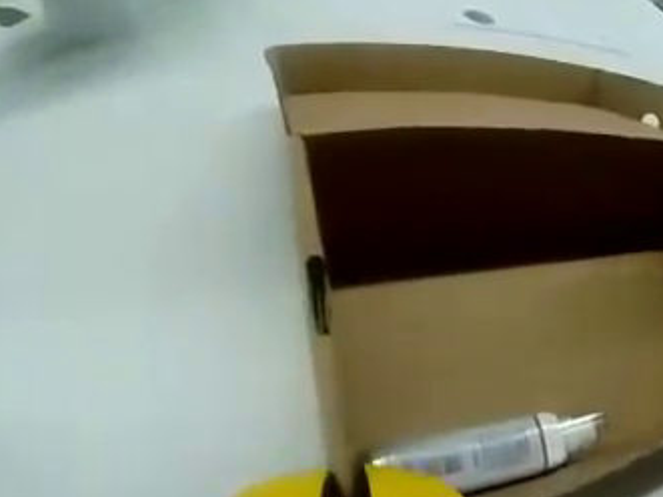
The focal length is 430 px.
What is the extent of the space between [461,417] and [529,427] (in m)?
0.037

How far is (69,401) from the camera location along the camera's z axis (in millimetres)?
190

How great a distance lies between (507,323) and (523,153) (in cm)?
9.4

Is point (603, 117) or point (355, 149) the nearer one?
point (355, 149)

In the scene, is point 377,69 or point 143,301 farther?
point 377,69

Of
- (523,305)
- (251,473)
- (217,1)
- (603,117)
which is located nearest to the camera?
(251,473)

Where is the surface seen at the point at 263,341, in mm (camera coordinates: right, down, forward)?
(-36, 48, 215)

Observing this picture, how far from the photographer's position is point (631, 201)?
230 mm

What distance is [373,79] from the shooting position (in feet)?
1.018

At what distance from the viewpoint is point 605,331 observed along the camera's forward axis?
216 mm

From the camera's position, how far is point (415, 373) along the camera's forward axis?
202mm

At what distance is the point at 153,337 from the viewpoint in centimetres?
21.4

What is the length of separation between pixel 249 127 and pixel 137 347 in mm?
184

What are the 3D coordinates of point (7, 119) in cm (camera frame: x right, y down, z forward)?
(-35.2, -14.8, 34.4)

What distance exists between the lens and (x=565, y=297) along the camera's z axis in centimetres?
22.9

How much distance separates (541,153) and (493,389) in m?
0.125

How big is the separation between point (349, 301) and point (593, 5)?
0.774m

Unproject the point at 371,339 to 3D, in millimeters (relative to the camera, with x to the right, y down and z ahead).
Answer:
(21, 47, 213)

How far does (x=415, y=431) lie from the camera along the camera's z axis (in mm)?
185

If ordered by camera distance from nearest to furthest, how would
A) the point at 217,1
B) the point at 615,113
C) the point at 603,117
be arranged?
the point at 603,117
the point at 615,113
the point at 217,1

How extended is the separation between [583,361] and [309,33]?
393 millimetres

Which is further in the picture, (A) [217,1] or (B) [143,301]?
(A) [217,1]

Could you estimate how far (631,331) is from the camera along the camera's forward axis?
0.215 metres
